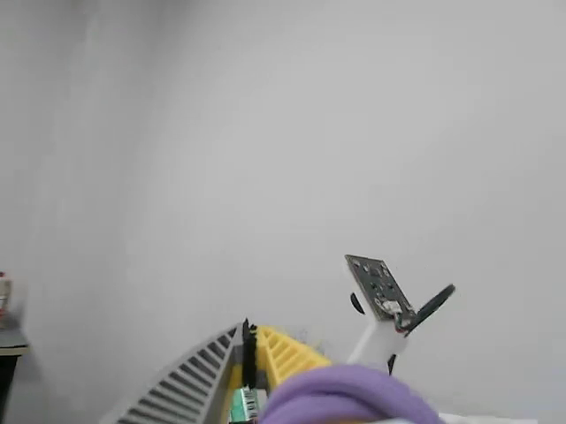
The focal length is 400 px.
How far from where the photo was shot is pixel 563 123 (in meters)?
0.40
